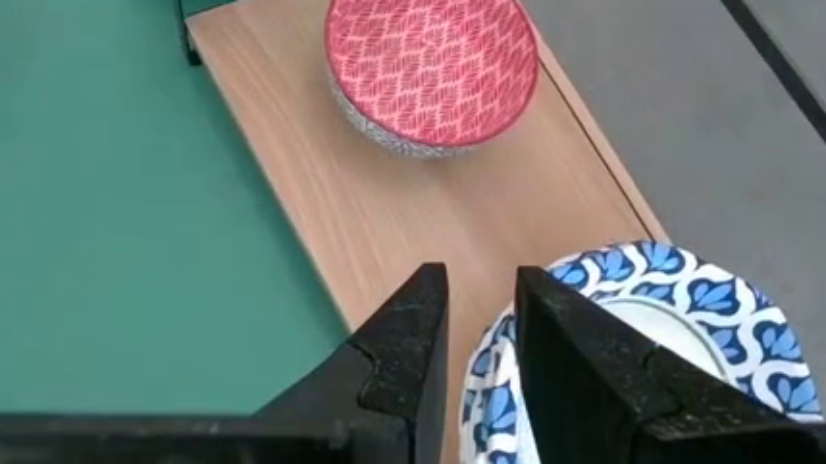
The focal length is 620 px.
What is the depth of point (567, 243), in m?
0.396
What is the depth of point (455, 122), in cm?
37.5
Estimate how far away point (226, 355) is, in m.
0.353
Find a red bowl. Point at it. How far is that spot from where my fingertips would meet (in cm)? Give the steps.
Where the fingertips would meet: pixel (483, 288), depth ~ 10.9 cm
Red bowl: pixel (432, 43), depth ~ 38.0 cm
Forward = object depth - fingertip depth = 38.0 - 10.9 = 27.1 cm
Right of the fingertips ~ -0.5 cm
Down from the fingertips ~ -10.3 cm
Straight-line distance = sqrt(forward**2 + right**2 + down**2) = sqrt(27.1**2 + (-0.5)**2 + (-10.3)**2) = 29.0 cm
